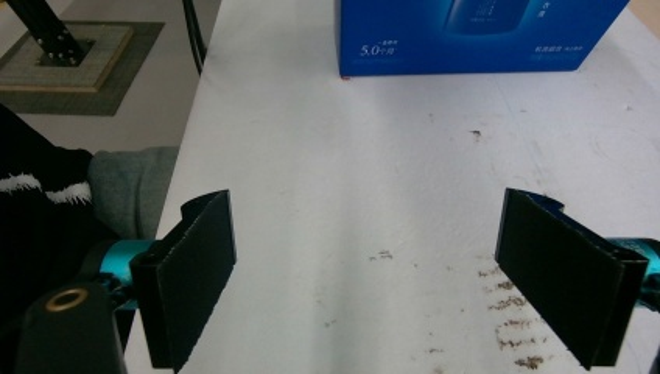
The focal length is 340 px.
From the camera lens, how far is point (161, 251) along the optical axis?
0.07m

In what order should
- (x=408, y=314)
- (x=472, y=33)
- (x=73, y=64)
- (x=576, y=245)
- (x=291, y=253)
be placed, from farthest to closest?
(x=73, y=64)
(x=472, y=33)
(x=291, y=253)
(x=408, y=314)
(x=576, y=245)

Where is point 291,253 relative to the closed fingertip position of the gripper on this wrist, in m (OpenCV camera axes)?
(-0.035, 0.040, 0.124)

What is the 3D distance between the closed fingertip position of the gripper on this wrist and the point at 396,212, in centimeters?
14.8

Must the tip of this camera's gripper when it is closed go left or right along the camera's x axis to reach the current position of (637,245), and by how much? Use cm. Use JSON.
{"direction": "right", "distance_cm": 5.7}

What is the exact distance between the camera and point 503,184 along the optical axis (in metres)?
0.27

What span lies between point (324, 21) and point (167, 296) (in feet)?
1.31

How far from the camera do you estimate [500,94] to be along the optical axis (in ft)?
1.07

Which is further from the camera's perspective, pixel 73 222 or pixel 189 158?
pixel 73 222

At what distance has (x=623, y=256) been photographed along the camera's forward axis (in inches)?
2.48

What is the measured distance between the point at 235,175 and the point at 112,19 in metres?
1.81

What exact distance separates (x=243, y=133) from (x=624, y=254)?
276mm

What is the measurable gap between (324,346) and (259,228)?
93 millimetres

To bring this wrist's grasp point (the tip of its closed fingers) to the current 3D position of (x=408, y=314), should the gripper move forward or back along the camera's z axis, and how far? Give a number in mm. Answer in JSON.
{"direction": "forward", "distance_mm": 101}

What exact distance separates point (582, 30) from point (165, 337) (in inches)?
15.64

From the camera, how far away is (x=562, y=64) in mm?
338

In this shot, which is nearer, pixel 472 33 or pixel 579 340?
pixel 579 340

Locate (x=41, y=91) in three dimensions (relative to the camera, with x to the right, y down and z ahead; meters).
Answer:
(-1.116, -0.369, 1.301)

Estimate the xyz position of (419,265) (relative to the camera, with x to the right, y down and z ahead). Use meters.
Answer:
(0.062, 0.054, 0.231)

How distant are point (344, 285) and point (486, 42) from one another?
0.26 m

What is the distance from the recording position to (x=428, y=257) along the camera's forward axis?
0.767ft

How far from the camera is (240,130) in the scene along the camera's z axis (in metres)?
0.30

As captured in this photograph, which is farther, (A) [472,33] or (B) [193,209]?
(A) [472,33]

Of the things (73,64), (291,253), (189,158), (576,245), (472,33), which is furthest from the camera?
(73,64)

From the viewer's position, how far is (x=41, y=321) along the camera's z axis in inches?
2.07

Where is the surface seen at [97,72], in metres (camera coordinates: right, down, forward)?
(-0.919, -0.452, 1.329)

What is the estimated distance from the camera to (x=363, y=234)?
0.24 metres
